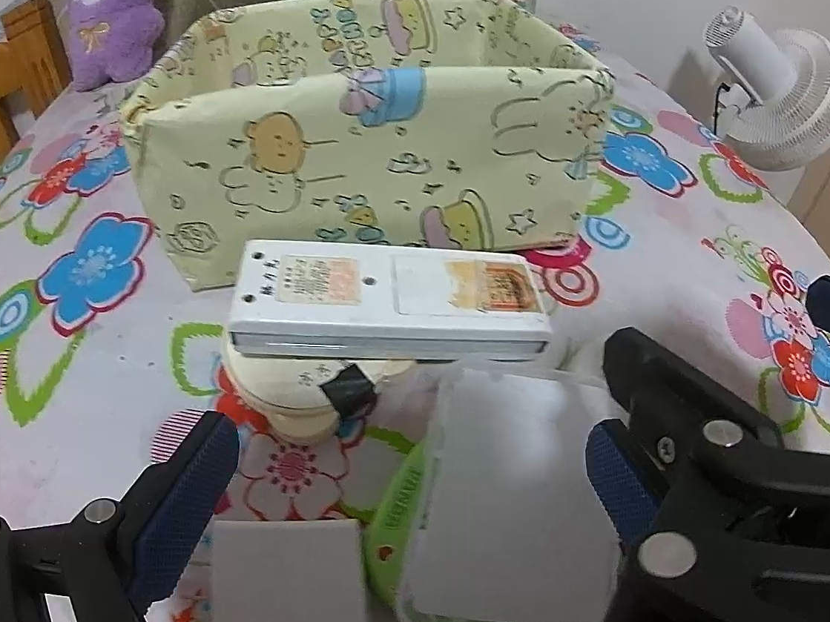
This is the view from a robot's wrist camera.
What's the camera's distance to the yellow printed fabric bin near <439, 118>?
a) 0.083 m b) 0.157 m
b
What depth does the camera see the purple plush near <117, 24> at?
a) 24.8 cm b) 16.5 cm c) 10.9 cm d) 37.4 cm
d
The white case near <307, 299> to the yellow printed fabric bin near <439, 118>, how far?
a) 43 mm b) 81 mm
b
